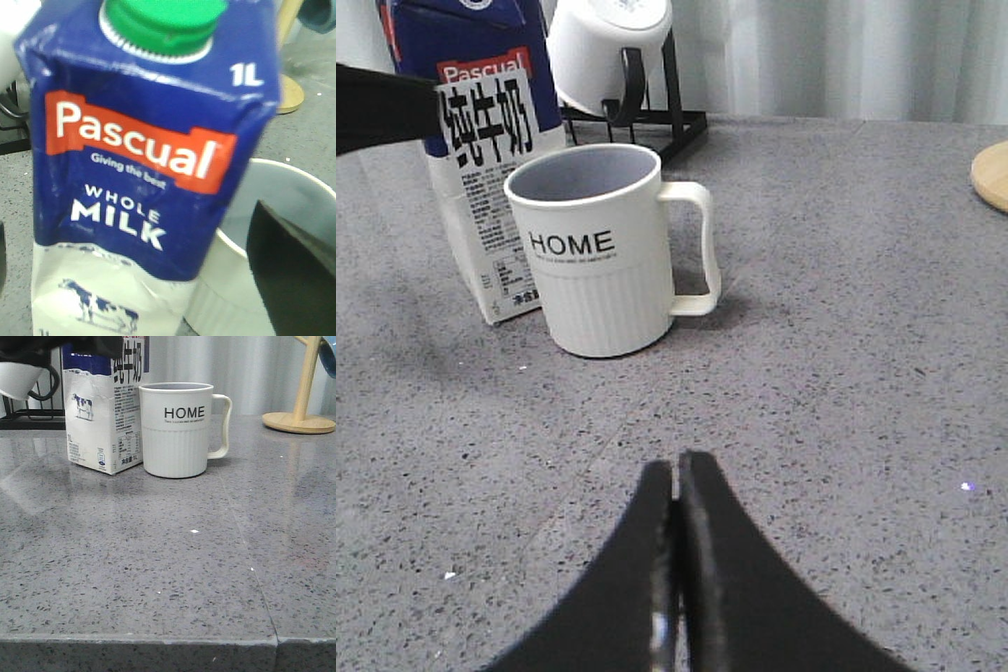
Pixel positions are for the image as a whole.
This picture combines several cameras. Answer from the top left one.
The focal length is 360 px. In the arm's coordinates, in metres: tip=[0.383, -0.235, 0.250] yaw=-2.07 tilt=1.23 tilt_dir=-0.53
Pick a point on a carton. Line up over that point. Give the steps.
Carton: at (141, 180)
Where the gripper would land: (109, 330)
Offset right in the image: about 0.001 m
Offset up in the image: about 0.007 m
Image right, in the arm's axes = (cos(yaw), sin(yaw)) = (cos(-2.07), sin(-2.07)) = (-0.479, -0.878)
Image up, in the arm's axes = (-sin(yaw), cos(yaw)) = (0.878, -0.479)
Move = offset right * image right + offset up * image up = 0.001 * (-0.479, -0.878) + 0.007 * (0.878, -0.479) = (0.006, -0.004) m
New position = tip + move = (0.383, -0.235) + (0.006, -0.004) = (0.389, -0.239) m
Distance to move = sqrt(0.006^2 + (-0.004)^2) = 0.007 m
Lined up before moving (within 0.02 m)? 0.007 < 0.02, so yes
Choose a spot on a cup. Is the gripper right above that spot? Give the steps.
Cup: at (228, 296)
Where the gripper would land: (109, 330)
Offset right in the image: about 0.065 m
Offset up in the image: about 0.032 m
Image right, in the arm's axes = (cos(yaw), sin(yaw)) = (cos(-2.07), sin(-2.07)) = (-0.479, -0.878)
Image up, in the arm's axes = (-sin(yaw), cos(yaw)) = (0.878, -0.479)
Move = offset right * image right + offset up * image up = 0.065 * (-0.479, -0.878) + 0.032 * (0.878, -0.479) = (-0.003, -0.072) m
New position = tip + move = (0.383, -0.235) + (-0.003, -0.072) = (0.380, -0.307) m
Distance to move = sqrt((-0.003)^2 + (-0.072)^2) = 0.072 m
Lined up (within 0.02 m)? 0.072 >= 0.02, so no
